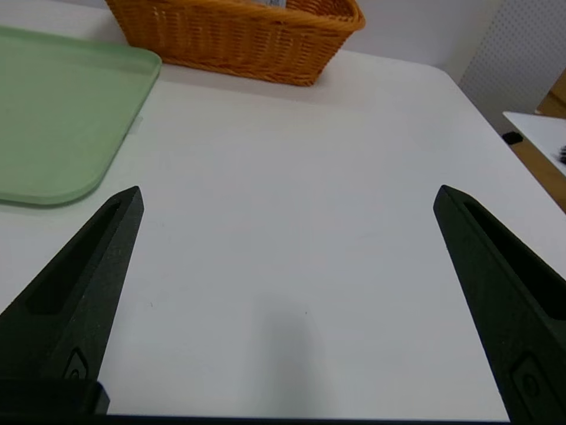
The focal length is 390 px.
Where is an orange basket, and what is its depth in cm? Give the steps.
Location: (236, 37)
Edge pixels: (128, 42), (343, 42)
Apparent size = 343 - 128 = 215 px
Physical size ≈ 24.4 cm
Distance from the camera = focal length * physical size / apparent size = 390 * 24.4 / 215 = 44.3 cm
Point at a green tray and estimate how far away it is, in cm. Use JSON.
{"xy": [8, 104], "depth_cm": 33.5}
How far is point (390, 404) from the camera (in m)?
0.191
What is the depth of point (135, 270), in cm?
22.9
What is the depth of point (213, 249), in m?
0.251
